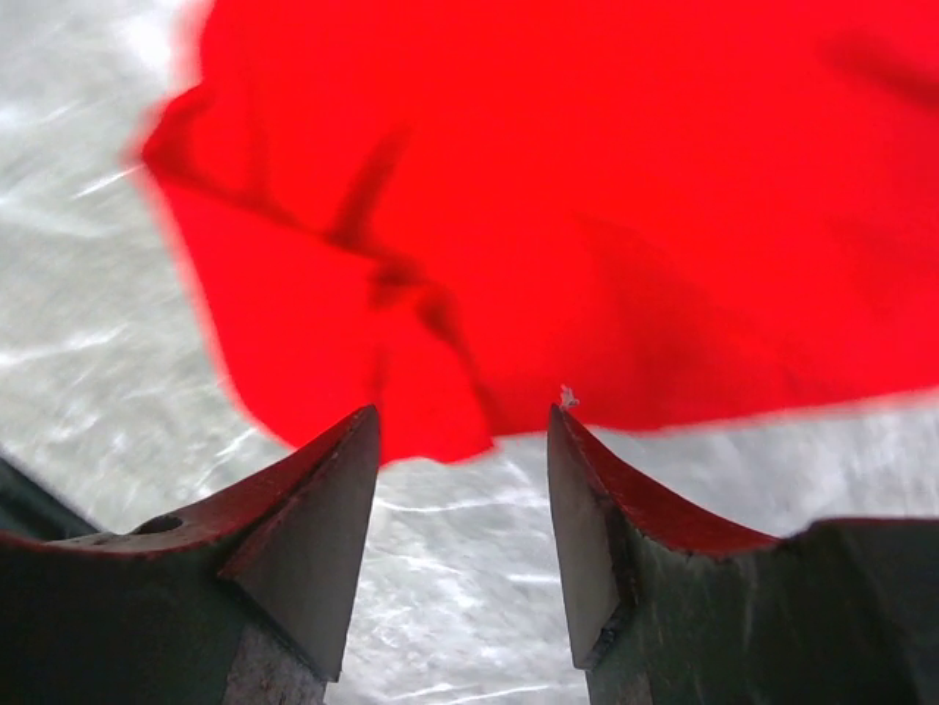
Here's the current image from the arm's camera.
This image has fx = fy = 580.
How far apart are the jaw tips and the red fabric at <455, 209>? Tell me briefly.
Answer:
The Euclidean distance from the gripper fingertips to the red fabric at <455, 209> is 6.7 centimeters.
